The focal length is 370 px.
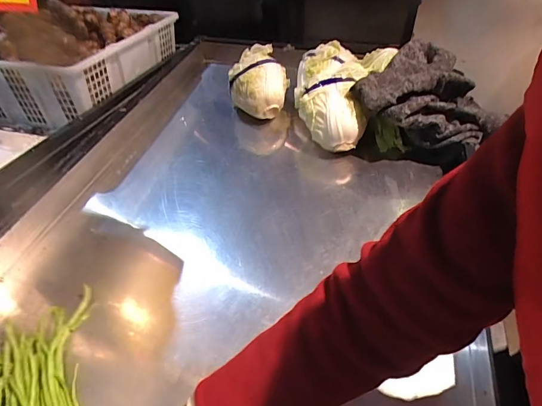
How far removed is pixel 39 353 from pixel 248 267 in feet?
1.075

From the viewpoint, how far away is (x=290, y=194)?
0.777 m

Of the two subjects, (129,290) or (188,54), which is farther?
(188,54)

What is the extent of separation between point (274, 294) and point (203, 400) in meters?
0.276

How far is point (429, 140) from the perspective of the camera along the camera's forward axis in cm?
78.6

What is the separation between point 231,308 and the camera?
23.10 inches

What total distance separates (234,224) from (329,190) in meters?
0.215

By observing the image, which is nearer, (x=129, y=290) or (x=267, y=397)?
(x=267, y=397)

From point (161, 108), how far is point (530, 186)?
1015 mm

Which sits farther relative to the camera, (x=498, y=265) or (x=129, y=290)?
(x=129, y=290)

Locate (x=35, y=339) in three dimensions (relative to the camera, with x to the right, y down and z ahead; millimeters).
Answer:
(-349, 202, 541)

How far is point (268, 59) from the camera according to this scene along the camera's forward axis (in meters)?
0.958

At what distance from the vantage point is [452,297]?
0.786ft

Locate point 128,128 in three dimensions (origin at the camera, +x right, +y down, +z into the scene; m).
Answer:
(-0.346, -0.181, 0.888)

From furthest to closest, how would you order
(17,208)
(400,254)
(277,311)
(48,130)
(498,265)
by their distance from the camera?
(48,130) > (17,208) > (277,311) > (400,254) > (498,265)

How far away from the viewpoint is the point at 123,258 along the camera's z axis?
0.737 meters

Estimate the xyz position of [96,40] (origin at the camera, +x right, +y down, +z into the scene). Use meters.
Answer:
(-0.463, -0.431, 0.972)

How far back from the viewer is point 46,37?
2.900 ft

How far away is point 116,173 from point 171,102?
13.91 inches

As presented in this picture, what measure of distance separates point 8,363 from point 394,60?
93.5cm

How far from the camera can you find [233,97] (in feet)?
3.175

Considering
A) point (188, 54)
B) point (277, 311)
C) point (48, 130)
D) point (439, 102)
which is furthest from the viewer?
point (188, 54)

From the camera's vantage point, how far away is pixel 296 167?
2.775ft
